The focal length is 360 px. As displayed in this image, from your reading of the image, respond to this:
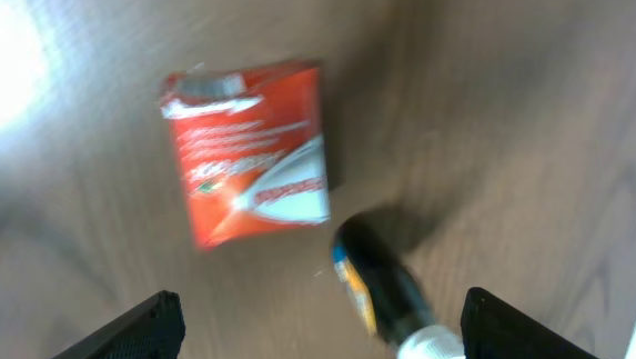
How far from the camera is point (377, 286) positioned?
197mm

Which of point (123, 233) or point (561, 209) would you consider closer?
point (123, 233)

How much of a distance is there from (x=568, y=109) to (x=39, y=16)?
339 millimetres

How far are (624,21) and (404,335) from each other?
276mm

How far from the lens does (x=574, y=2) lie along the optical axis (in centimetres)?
24.2

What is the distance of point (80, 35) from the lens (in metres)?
0.16

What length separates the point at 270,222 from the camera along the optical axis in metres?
0.19

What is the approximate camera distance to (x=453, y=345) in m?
0.17

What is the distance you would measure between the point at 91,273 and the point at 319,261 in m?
0.14

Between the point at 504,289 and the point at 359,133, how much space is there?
23.0 centimetres

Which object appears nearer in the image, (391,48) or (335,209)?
(391,48)

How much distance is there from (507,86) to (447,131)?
0.175 ft

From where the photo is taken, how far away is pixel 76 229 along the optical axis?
0.633 feet

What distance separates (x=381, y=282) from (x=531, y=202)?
184mm

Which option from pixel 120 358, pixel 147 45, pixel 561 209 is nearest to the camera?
pixel 120 358

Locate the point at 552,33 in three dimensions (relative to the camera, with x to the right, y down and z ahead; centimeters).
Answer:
(16.0, -9.9, 24.6)

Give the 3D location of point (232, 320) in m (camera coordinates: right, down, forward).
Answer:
(-0.060, 0.099, 0.250)

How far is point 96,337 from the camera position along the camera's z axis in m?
0.07

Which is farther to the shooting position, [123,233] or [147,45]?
[123,233]

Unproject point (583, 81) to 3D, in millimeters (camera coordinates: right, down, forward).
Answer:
(200, -74, 272)

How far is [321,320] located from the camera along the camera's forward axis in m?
0.28

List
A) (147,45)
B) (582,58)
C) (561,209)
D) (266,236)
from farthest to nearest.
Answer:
1. (561,209)
2. (582,58)
3. (266,236)
4. (147,45)

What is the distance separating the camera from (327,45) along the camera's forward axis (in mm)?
199
